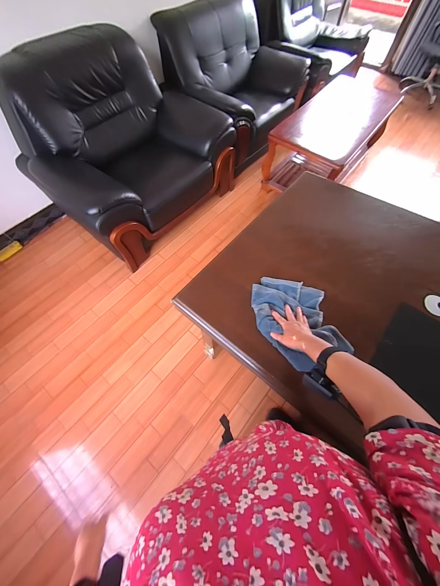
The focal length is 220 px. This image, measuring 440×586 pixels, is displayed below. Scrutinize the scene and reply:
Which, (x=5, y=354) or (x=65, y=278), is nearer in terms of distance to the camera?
(x=5, y=354)

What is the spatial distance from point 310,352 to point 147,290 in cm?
136.0

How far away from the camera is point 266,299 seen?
65.1 cm

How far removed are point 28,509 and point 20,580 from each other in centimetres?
25.0

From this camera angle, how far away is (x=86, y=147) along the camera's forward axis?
1448 mm

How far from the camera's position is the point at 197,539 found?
218 millimetres

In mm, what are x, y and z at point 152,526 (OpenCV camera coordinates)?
(-77, 264, 252)

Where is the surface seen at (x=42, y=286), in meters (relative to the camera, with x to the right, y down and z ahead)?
(-1.317, -0.048, 1.650)

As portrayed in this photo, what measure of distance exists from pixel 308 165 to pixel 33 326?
2.630 metres

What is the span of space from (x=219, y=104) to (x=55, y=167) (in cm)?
140.0

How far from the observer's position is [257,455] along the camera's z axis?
0.278 m

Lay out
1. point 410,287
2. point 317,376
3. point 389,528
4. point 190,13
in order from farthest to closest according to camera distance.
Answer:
point 190,13 → point 410,287 → point 317,376 → point 389,528

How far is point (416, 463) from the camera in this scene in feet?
0.701

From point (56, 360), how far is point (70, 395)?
24.2 centimetres

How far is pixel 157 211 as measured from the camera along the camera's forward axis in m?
1.645

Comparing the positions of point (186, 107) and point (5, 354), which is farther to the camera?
point (186, 107)

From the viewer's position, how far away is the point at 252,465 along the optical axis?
26.9 cm

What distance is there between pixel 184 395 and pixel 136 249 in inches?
39.95

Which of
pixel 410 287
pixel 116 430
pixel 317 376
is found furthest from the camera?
pixel 116 430

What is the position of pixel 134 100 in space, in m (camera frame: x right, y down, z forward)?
(-0.611, -1.379, 1.589)

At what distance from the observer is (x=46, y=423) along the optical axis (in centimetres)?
126.3

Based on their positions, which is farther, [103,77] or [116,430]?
[103,77]

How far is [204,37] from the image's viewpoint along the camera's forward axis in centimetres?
187.3
